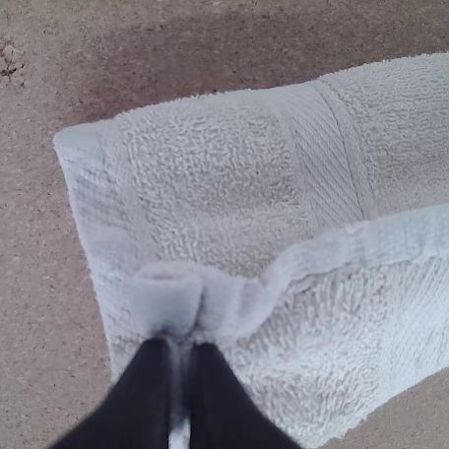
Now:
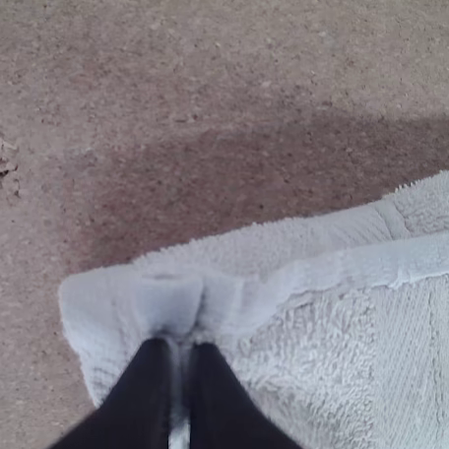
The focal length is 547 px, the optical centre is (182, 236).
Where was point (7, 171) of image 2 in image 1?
[15, 69]
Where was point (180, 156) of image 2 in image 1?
[150, 53]
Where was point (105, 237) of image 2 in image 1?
[91, 114]
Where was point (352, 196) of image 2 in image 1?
[289, 85]
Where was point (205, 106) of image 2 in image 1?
[169, 19]
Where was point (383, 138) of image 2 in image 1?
[313, 42]
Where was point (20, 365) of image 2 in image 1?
[17, 228]
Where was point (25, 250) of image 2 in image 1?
[26, 128]
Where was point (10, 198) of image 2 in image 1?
[17, 88]
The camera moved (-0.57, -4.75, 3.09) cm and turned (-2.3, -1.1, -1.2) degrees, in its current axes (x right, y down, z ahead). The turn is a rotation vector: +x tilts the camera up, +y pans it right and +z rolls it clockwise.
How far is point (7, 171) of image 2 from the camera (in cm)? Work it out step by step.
Match in image 1: (15, 69)
Lens distortion: too large to triangulate
Depth ≈ 13.8 cm
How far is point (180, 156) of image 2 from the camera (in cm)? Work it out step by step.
Match in image 1: (150, 53)
Lens distortion: too large to triangulate
Depth ≈ 14.1 cm
